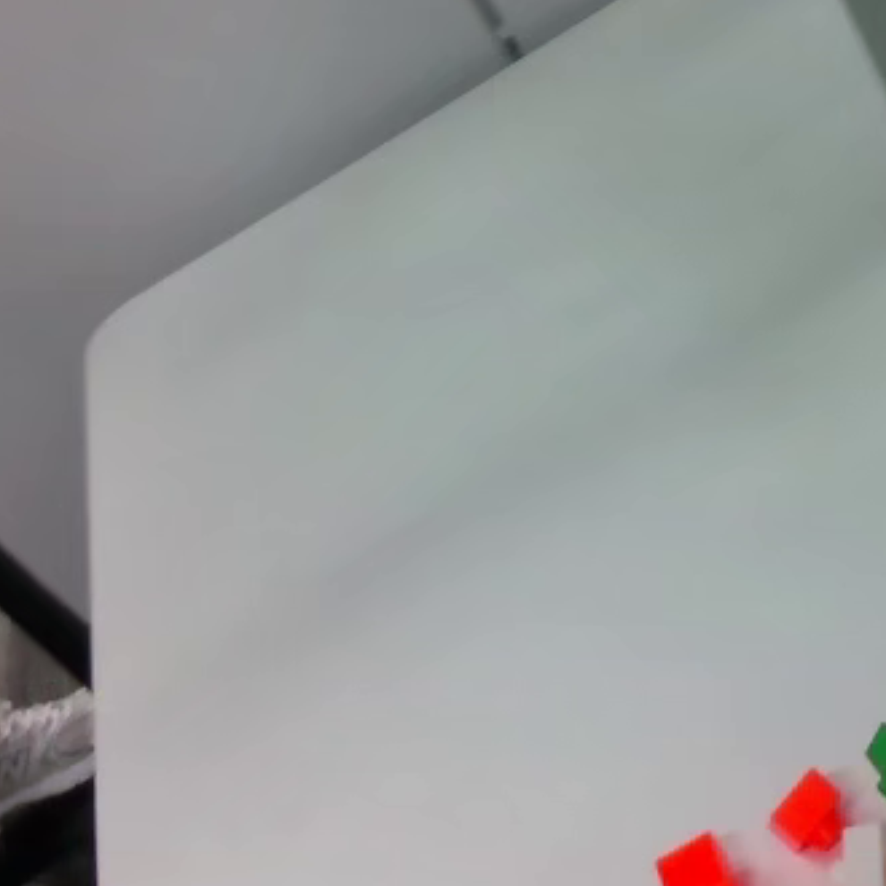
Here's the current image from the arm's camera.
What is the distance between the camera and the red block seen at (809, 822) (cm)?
around 38 cm

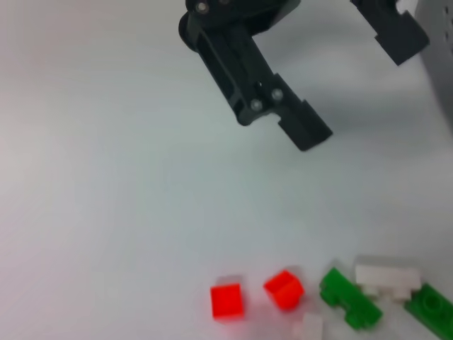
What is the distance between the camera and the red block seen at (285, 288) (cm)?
around 22 cm

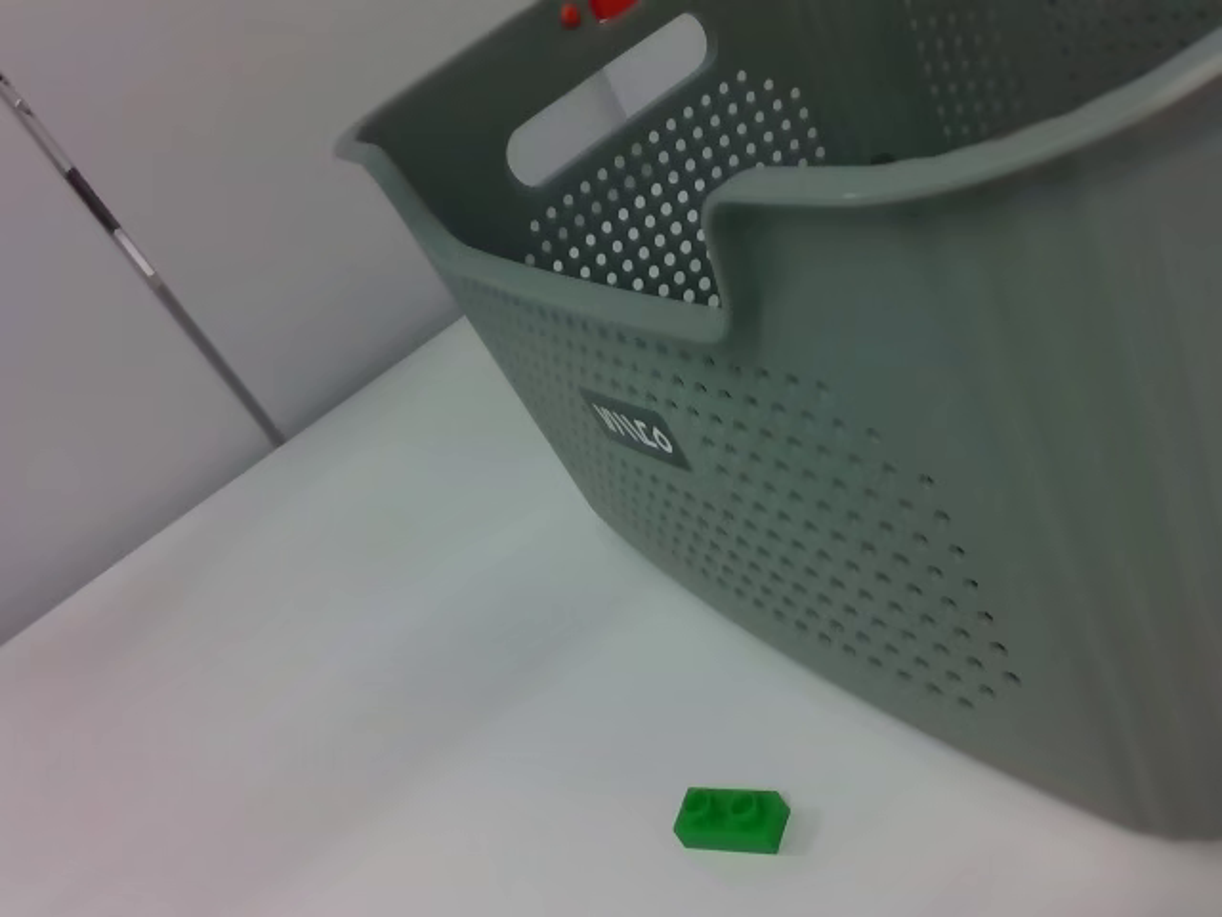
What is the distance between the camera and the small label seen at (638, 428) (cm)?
around 35 cm

